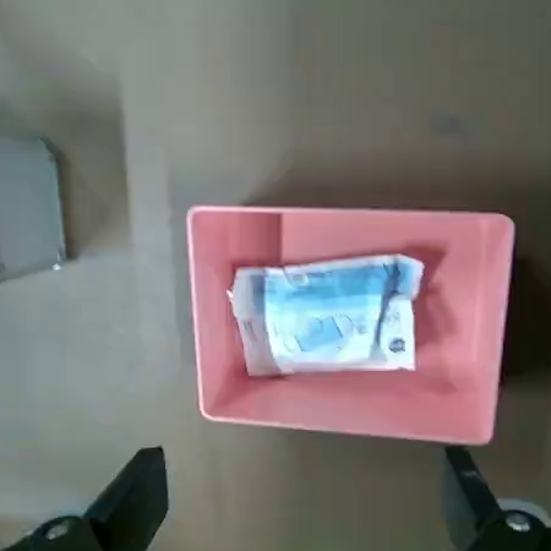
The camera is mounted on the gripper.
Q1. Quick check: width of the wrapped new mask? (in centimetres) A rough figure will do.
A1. 14

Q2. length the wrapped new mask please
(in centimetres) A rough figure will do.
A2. 22

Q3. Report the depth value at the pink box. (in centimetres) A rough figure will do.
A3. 55

